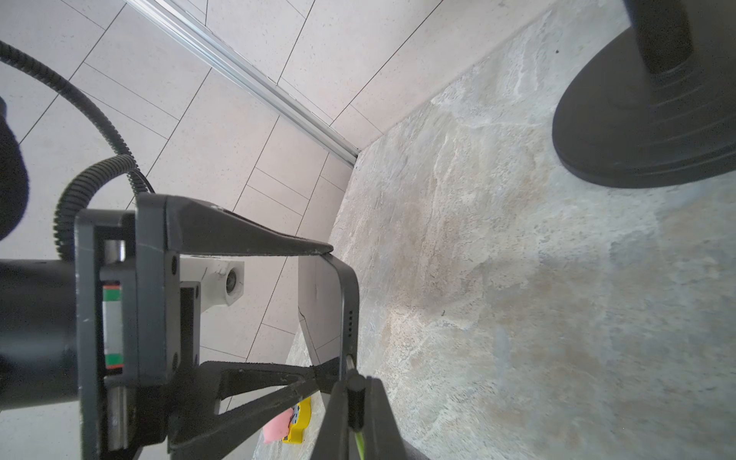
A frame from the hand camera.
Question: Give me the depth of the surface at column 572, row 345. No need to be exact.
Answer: 6in

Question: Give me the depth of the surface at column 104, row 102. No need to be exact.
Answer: 16in

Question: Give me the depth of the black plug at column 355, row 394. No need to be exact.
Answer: 3in

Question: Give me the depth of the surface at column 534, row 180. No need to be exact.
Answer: 8in

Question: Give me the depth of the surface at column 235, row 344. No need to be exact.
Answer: 18in

